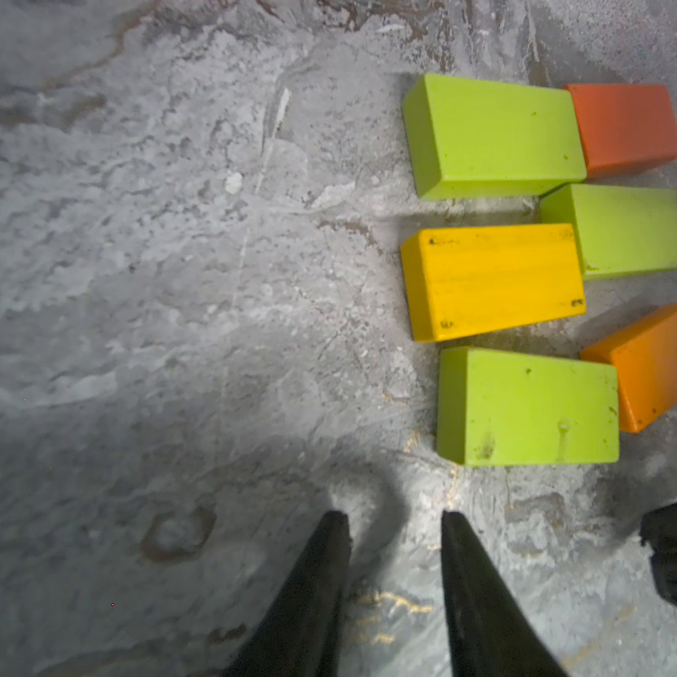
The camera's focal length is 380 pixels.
Say whether the green brick at column 627, row 221 is left of the gripper. Answer yes or no. -> No.
Can you tell me the distance from the gripper's fingers to the green block at column 491, row 135? [centimetres] Number only. -> 10.6
Gripper needs to go left or right to reach the yellow block at column 491, row 278? -> right
